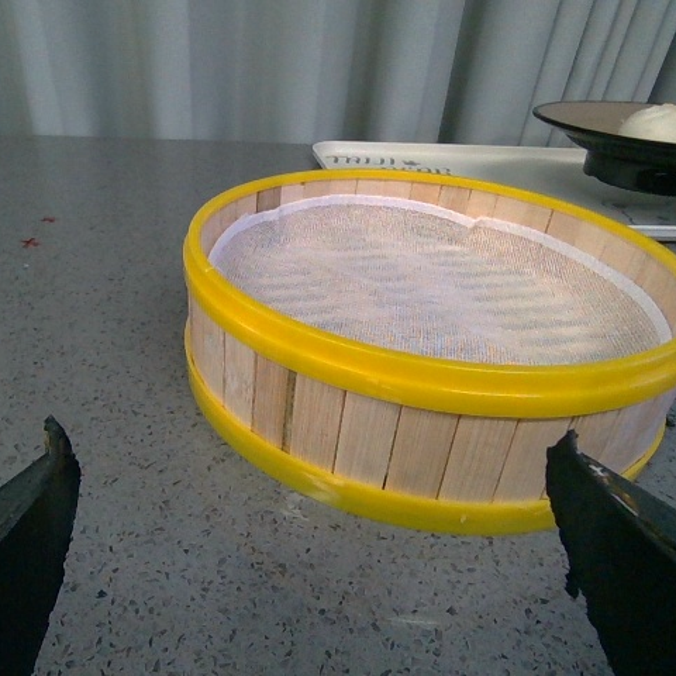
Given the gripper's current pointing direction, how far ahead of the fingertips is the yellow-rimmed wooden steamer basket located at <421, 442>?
0.061 m
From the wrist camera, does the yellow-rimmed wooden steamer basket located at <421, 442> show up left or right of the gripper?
right
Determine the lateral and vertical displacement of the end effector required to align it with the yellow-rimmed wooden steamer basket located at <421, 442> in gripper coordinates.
0.043 m to the right, then 0.046 m down
